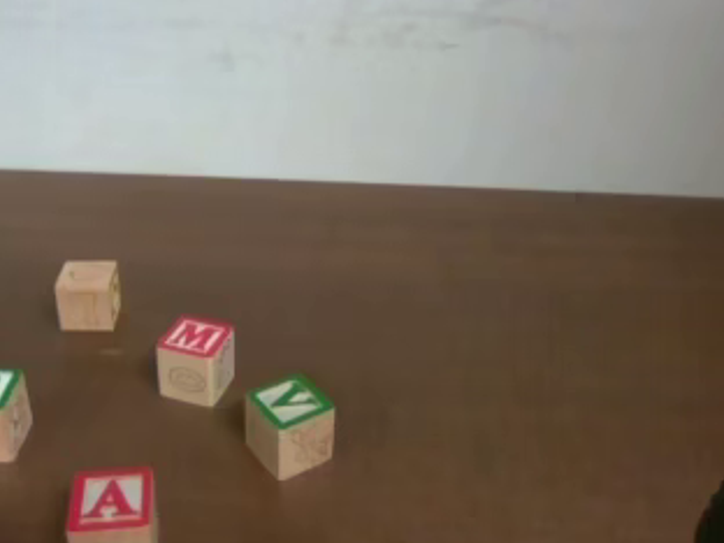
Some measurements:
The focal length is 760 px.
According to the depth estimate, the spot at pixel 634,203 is 24.7 in from the camera.
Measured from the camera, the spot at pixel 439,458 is 14.0 in away.
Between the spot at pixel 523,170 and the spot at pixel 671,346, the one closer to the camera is the spot at pixel 671,346.
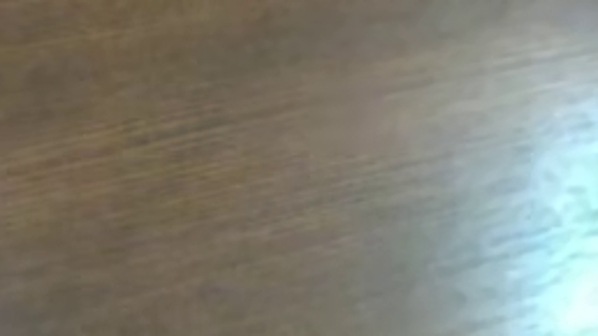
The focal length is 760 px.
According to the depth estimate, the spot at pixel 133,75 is 8.4 in from the camera.
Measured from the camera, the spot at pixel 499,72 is 9.2 in away.
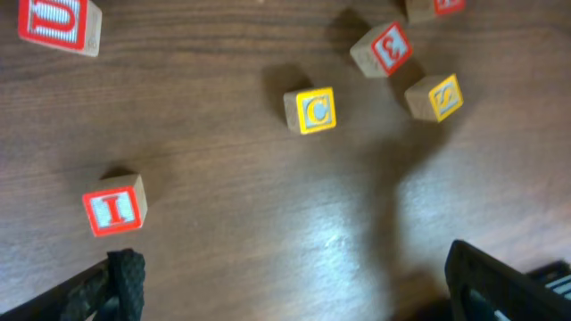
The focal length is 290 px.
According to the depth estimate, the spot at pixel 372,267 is 12.4 in from the camera.
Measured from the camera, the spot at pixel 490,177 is 13.4 in away.
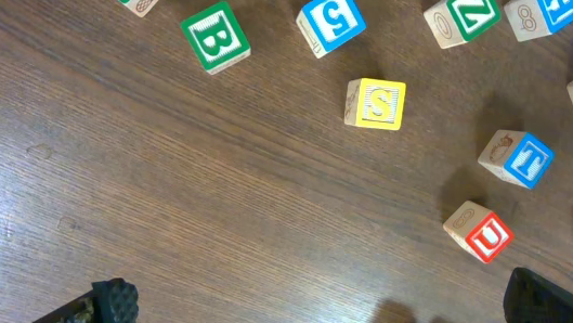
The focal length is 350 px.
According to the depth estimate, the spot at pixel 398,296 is 11.0 in from the camera.
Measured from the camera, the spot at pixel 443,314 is 11.3 in away.
